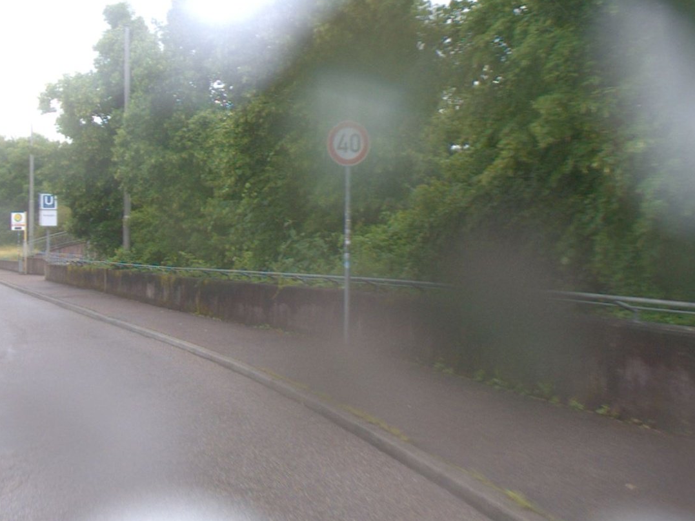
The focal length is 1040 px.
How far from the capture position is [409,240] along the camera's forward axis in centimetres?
1704

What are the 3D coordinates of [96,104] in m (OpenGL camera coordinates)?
(-8.78, 5.19, -35.85)

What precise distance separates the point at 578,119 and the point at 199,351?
7.22m

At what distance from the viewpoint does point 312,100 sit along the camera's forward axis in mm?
20487

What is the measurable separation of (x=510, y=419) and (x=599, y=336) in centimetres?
107

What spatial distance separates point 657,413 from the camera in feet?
28.4

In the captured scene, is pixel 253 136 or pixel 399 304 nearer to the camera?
pixel 399 304

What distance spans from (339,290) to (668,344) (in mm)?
7718

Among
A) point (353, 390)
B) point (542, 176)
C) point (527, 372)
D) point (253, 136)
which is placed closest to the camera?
point (527, 372)

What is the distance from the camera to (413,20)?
13.8 meters

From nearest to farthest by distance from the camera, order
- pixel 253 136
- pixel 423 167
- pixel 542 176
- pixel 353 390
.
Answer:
pixel 353 390 < pixel 542 176 < pixel 423 167 < pixel 253 136

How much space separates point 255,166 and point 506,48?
1001cm

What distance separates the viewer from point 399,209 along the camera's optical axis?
18.0m

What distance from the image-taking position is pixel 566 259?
12857 mm

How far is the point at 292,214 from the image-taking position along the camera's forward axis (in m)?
21.4

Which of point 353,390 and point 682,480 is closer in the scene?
point 682,480

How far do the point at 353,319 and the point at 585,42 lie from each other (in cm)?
526

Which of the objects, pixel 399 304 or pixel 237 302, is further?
pixel 237 302

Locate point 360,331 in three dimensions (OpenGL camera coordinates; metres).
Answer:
(0.18, -0.96, -14.87)

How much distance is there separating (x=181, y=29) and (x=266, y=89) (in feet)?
29.9

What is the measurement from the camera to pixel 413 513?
21.1 ft

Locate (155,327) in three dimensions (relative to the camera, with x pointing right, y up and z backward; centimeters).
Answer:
(-391, -131, -2095)

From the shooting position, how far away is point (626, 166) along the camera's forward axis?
1062 centimetres
